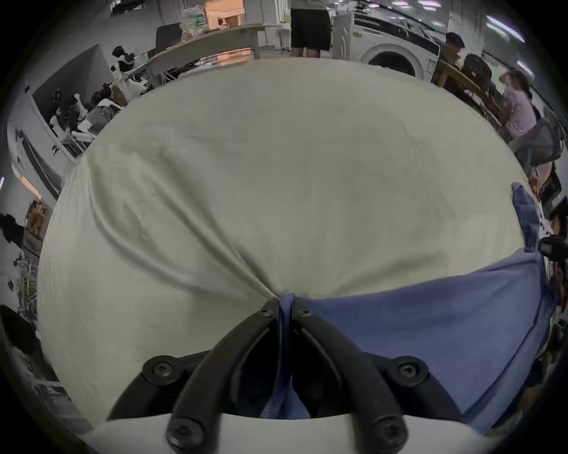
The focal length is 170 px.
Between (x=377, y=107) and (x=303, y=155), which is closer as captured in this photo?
(x=303, y=155)

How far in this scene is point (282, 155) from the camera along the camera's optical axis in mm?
138

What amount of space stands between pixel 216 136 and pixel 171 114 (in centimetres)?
17.3

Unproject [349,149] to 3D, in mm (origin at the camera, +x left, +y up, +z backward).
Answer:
(-60, 73, -139)

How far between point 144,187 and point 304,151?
0.548 ft

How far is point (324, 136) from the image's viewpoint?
148mm

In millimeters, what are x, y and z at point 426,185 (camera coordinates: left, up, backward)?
(-143, 42, -126)

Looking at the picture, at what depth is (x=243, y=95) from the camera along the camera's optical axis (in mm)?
209

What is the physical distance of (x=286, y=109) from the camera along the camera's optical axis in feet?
0.583

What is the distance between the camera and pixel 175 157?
0.474ft

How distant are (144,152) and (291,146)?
195 mm

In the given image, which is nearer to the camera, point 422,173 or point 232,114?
point 422,173

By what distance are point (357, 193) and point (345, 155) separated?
0.037 meters

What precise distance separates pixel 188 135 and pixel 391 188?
0.751 ft

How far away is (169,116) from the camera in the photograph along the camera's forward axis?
21.1 cm

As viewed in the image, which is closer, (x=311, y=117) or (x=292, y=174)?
(x=292, y=174)

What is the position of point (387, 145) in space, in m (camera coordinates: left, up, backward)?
(-0.109, 0.087, -0.143)

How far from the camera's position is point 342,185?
130 millimetres

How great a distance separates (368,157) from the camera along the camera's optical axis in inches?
5.31

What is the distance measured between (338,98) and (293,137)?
5.27 inches

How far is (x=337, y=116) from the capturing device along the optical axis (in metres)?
0.168
